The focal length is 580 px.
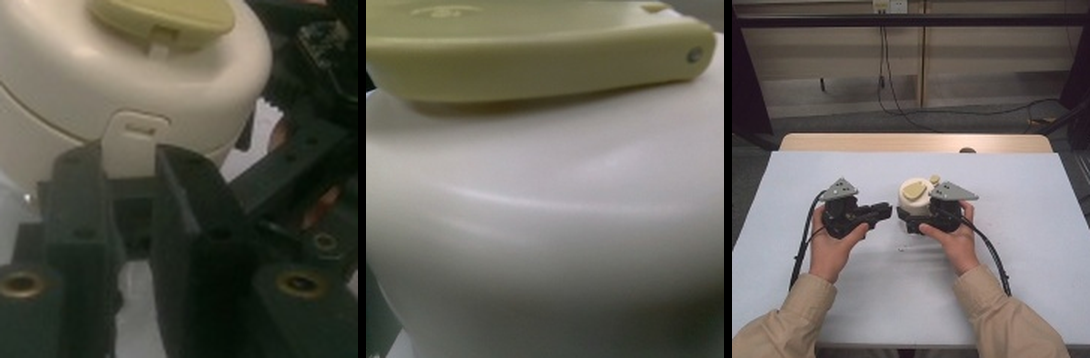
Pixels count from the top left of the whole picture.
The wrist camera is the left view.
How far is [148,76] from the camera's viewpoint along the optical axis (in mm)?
133

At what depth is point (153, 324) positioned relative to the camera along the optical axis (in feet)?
0.740

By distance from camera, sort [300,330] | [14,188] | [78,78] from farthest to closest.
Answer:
[14,188]
[78,78]
[300,330]

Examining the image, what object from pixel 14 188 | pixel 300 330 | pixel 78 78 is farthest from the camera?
pixel 14 188

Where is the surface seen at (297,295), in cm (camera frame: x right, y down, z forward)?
(1.4, 1.4, 7.3)

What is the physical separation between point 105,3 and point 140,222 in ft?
0.163

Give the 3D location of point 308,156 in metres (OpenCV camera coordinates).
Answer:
(0.032, -0.006, 0.154)

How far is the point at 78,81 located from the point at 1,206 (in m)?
0.050

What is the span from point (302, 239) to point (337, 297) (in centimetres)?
6.5

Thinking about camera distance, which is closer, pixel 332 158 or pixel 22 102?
pixel 22 102

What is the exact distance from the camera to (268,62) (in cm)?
15.8

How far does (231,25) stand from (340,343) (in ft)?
0.284

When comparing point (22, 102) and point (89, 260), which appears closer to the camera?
point (89, 260)

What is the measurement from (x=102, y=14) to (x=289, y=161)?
60mm

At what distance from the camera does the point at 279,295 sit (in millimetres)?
72

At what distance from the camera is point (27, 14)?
13.2cm

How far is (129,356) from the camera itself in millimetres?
213

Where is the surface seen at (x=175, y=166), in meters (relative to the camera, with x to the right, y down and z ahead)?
(-0.001, -0.002, 0.097)

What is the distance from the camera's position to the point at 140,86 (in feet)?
0.433

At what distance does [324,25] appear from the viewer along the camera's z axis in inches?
7.61

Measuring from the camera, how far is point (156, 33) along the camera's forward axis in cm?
13.1
